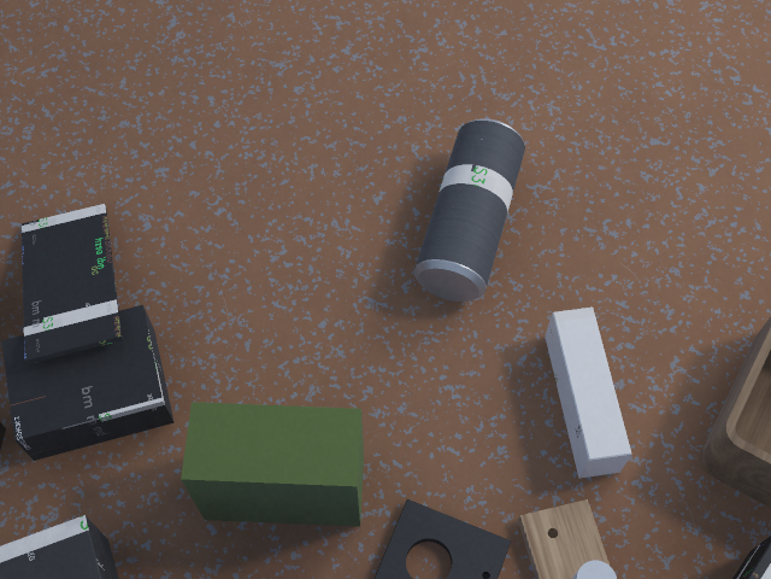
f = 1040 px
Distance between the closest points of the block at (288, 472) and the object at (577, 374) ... 5.6 inches
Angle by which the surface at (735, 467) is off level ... 90 deg
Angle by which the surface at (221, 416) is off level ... 0 deg
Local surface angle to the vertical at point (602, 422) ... 90 deg
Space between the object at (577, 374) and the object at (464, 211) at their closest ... 2.0 inches
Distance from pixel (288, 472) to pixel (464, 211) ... 9.3 inches
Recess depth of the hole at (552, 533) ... 0.3 inches
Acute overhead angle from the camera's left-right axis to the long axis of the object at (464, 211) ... 74 deg
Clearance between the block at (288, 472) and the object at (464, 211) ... 5.1 inches
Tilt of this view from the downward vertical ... 27 deg
